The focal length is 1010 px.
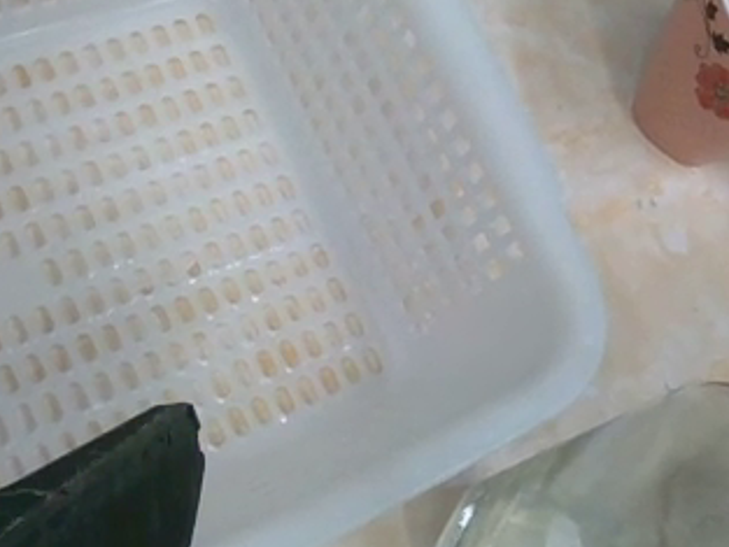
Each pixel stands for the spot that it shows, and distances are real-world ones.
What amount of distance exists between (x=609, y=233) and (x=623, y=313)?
3.7 cm

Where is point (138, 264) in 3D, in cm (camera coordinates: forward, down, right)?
(39.4, -0.3, -8.4)

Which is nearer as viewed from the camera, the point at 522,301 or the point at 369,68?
the point at 522,301

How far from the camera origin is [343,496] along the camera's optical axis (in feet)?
0.921

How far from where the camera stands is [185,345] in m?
0.388

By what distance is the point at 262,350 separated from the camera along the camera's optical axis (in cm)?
39.3

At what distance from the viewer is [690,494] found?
208mm

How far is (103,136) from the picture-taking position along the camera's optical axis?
1.339ft

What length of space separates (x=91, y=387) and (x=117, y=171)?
8.6 cm

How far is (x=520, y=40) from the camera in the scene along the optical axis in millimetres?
468

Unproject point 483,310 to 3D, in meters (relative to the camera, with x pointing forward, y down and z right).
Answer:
(0.349, 0.013, 0.042)

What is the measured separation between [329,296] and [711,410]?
209 mm

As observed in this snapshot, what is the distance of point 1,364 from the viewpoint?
37.4 centimetres

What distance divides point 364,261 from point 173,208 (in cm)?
7.7

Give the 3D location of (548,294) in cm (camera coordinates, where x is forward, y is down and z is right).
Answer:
(31.9, 0.7, 6.0)

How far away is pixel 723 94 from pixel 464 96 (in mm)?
127

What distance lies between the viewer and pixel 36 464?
0.364 metres

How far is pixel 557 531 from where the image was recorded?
0.883 ft

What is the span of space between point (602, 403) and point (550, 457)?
123mm
